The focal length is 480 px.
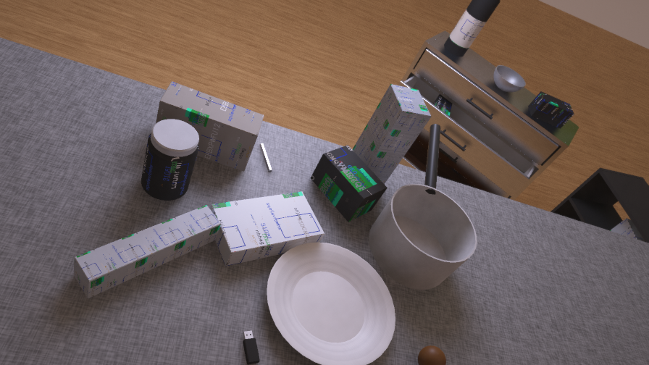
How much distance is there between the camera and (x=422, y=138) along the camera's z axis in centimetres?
200.6

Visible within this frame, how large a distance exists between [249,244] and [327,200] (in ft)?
0.738

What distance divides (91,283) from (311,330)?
0.310m

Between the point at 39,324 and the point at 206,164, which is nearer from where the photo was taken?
the point at 39,324

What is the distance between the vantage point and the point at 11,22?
195.9 centimetres

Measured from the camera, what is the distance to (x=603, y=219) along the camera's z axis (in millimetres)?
1582

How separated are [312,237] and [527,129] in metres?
1.240

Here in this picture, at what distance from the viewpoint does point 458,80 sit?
1.812 meters

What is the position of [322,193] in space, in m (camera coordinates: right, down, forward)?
(-0.003, 0.022, 0.925)

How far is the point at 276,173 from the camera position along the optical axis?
0.914 m

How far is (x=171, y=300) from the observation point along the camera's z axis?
67.4cm

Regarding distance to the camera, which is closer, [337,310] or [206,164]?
[337,310]

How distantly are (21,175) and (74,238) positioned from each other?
0.444 feet

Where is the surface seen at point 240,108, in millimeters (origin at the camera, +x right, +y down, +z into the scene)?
(-148, -130, 853)

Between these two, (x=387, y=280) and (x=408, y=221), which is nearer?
(x=387, y=280)

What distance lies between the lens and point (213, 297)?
70.0cm

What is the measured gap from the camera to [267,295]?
710 millimetres
